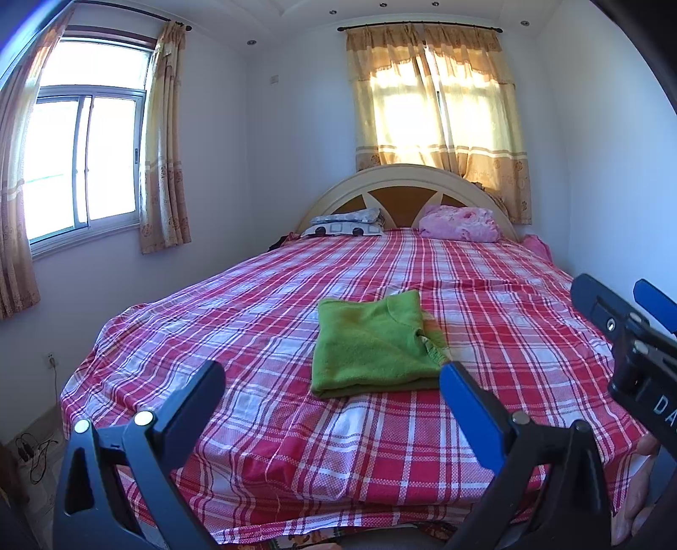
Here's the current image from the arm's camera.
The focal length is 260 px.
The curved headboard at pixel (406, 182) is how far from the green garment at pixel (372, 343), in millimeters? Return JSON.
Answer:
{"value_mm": 1848}
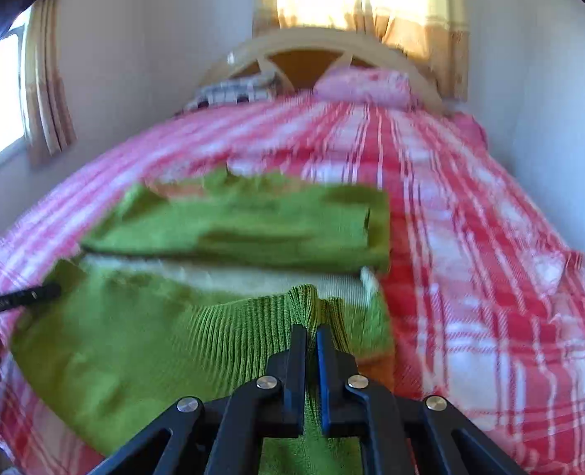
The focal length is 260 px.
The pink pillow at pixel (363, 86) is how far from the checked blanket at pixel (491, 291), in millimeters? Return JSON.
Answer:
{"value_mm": 1287}
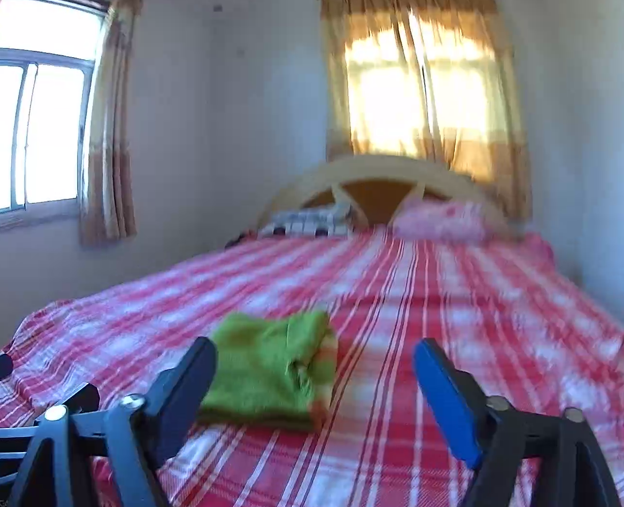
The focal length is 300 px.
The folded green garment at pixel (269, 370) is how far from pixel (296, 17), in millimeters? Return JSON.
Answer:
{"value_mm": 2740}
